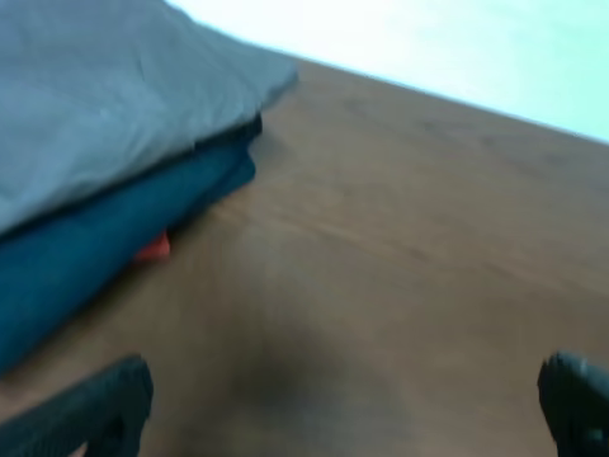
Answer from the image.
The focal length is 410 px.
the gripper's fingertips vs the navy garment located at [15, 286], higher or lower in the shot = lower
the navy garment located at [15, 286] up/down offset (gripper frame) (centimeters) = 4.2 down
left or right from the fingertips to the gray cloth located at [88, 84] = left
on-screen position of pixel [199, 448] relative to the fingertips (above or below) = below
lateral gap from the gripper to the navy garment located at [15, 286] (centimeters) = 16.3 left
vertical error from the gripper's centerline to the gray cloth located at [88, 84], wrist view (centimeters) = 4.5 up
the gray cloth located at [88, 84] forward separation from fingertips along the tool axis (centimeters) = 16.5
